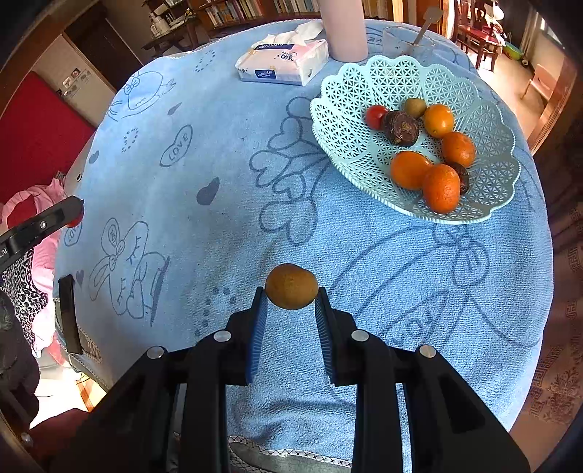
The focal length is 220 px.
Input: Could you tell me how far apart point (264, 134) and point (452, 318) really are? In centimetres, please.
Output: The distance is about 28.2 cm.
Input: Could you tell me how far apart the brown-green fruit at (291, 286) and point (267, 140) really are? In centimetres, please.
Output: The distance is about 20.5 cm.
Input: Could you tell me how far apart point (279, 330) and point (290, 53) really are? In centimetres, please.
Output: The distance is about 34.6 cm.
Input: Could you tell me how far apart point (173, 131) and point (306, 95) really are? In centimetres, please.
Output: The distance is about 23.0 cm.
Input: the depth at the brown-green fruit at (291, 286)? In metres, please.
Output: Estimated at 0.105 m.
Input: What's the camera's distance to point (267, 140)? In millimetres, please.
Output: It's 252 mm away.
